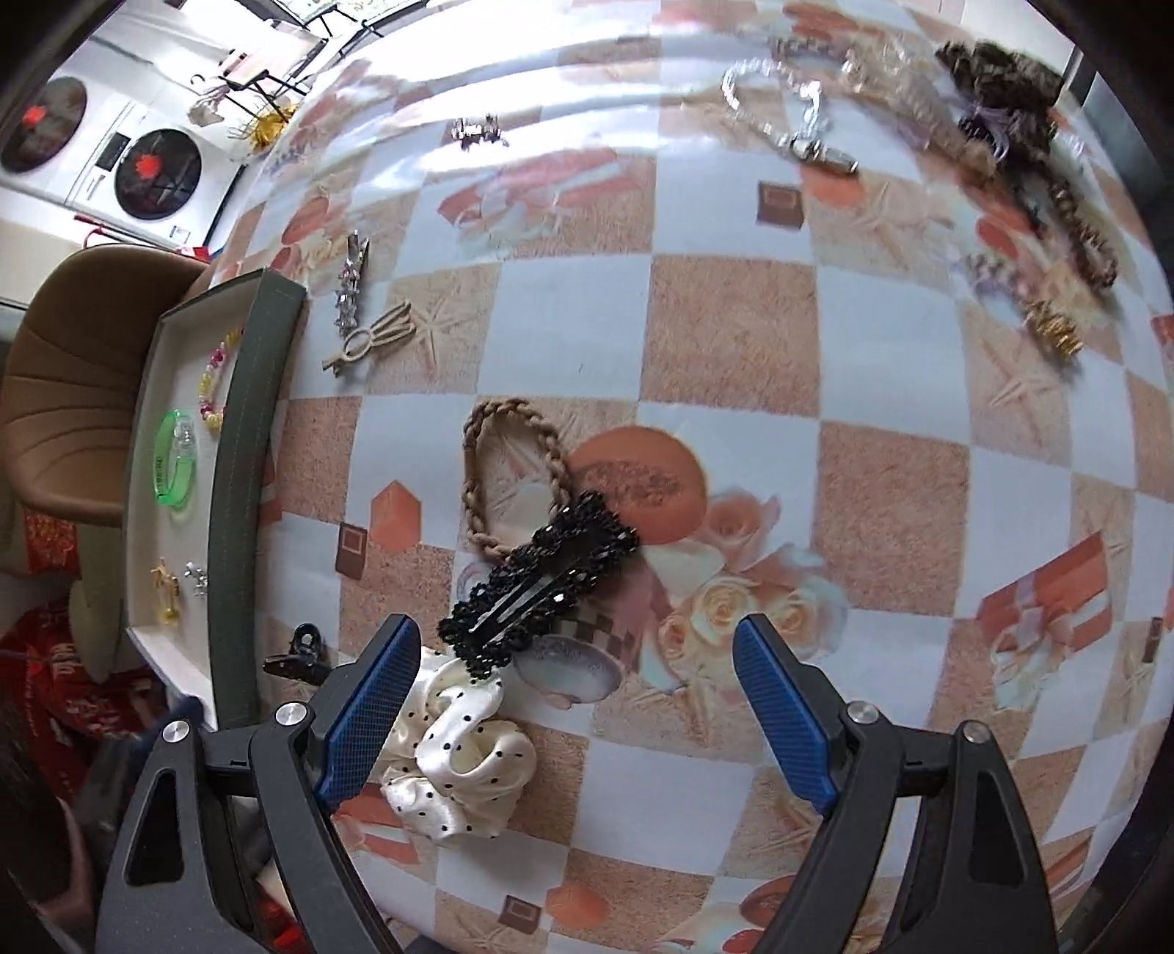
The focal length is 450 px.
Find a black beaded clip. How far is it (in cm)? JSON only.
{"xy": [544, 574], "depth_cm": 15.5}
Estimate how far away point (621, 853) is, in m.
0.149
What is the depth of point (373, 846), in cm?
18.3
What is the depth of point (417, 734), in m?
0.156
